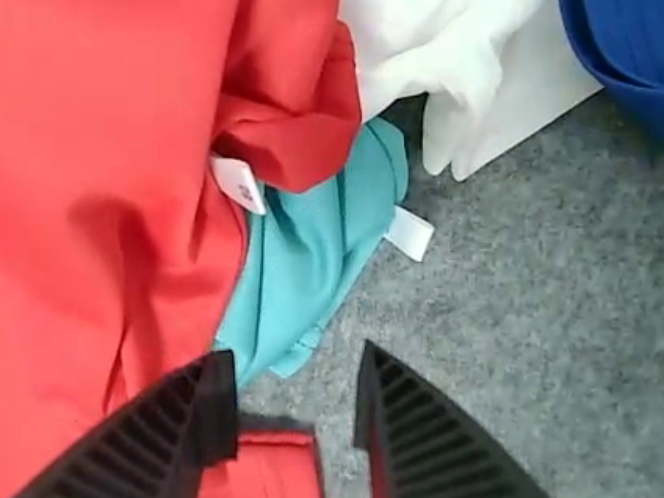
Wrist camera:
[request] How do the spot at pixel x=268, y=176 and the spot at pixel x=61, y=90 compare, which is closer to the camera?
[A] the spot at pixel x=268, y=176 [B] the spot at pixel x=61, y=90
[reply] [B]
[request] How do the spot at pixel x=600, y=428 and the spot at pixel x=138, y=196 compare, which is closer to the camera?
[A] the spot at pixel x=600, y=428 [B] the spot at pixel x=138, y=196
[reply] [B]
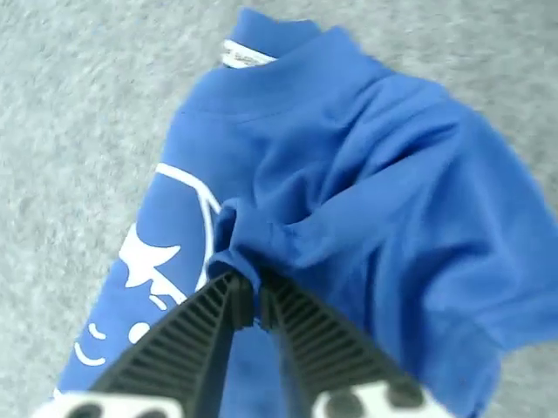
[request] How do the spot at pixel x=275, y=198 and the spot at pixel x=63, y=323 compare, which is closer to the camera?
[A] the spot at pixel x=275, y=198 [B] the spot at pixel x=63, y=323
[reply] [A]
[request] How do the spot at pixel x=385, y=280 and the spot at pixel x=73, y=354 compare, which is closer to the camera?
[A] the spot at pixel x=73, y=354 [B] the spot at pixel x=385, y=280
[reply] [B]
